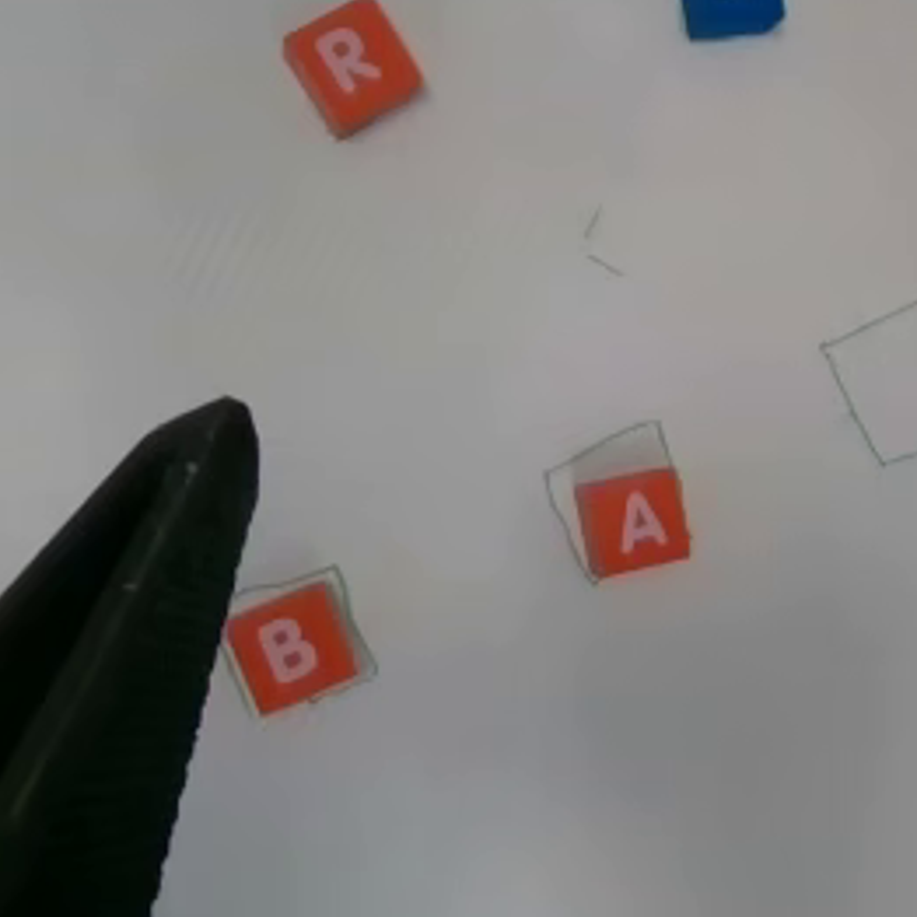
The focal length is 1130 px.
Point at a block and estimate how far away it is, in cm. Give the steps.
Position in the image: (351, 61)
Endpoints: (323, 14), (382, 113)
Apparent size = √((382 - 323)² + (113 - 14)²) = 115 px
True size ≈ 3.2 cm
Distance from the camera = focal length · true size / apparent size = 1130 · 3.2 / 115 = 31.4 cm
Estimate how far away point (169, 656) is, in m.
0.102
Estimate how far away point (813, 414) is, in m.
0.385
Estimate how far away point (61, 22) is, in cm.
32.2
